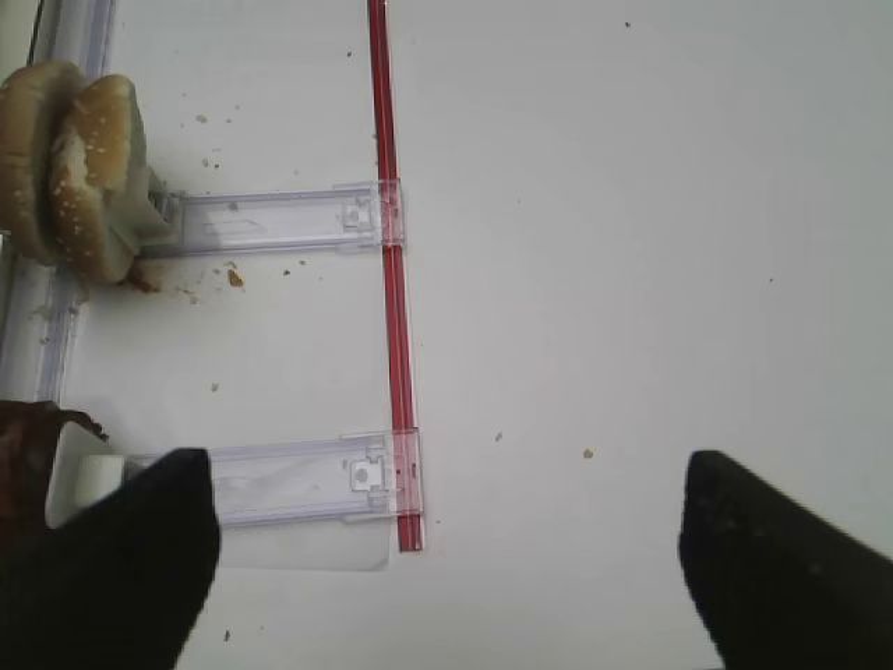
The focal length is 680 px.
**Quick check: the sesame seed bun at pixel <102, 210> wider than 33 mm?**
yes

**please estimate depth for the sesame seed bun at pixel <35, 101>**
about 273 mm

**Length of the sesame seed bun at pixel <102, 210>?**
about 82 mm

